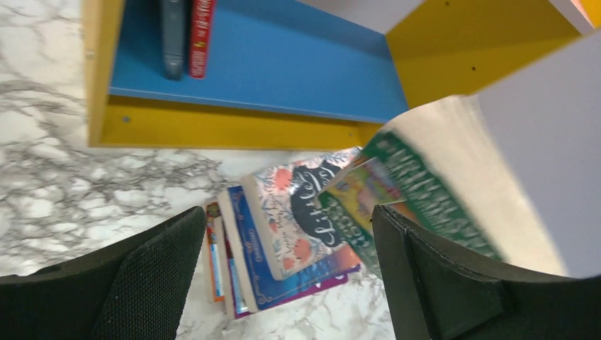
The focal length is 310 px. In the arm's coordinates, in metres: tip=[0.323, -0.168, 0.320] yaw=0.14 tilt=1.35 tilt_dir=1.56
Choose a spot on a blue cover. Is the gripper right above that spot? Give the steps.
Blue cover: pixel (272, 290)
Going straight down, the gripper lands at: (156, 273)
Gap right in the image ≈ 0.112 m
Gap up in the image ≈ -0.021 m
Image right, in the arm's axes = (cos(yaw), sin(yaw)) = (cos(0.14), sin(0.14)) = (0.990, 0.140)
Image up, in the arm's axes = (-sin(yaw), cos(yaw)) = (-0.140, 0.990)
Move = gap right · image right + gap up · image up = 0.112 · (0.990, 0.140) + (-0.021) · (-0.140, 0.990) = (0.114, -0.005) m
Target = tip + move = (0.323, -0.168) + (0.114, -0.005) = (0.437, -0.173) m
Length of the move = √(0.114² + (-0.005)²) = 0.114 m
Lined up (within 0.02 m)? 0.114 ≥ 0.02, so no
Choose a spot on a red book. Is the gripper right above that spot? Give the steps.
Red book: pixel (199, 65)
Going straight down, the gripper lands at: (156, 273)
Gap right in the image ≈ -0.026 m, ignoring height (the point only appears right of the landing spot because of the viewpoint)
Gap up in the image ≈ 0.187 m
Image right, in the arm's axes = (cos(yaw), sin(yaw)) = (cos(0.14), sin(0.14)) = (0.990, 0.140)
Image up, in the arm's axes = (-sin(yaw), cos(yaw)) = (-0.140, 0.990)
Move = gap right · image right + gap up · image up = -0.026 · (0.990, 0.140) + 0.187 · (-0.140, 0.990) = (-0.052, 0.181) m
Target = tip + move = (0.323, -0.168) + (-0.052, 0.181) = (0.271, 0.013) m
Length of the move = √((-0.052)² + 0.181²) = 0.188 m
Lined up (within 0.02 m)? 0.188 ≥ 0.02, so no
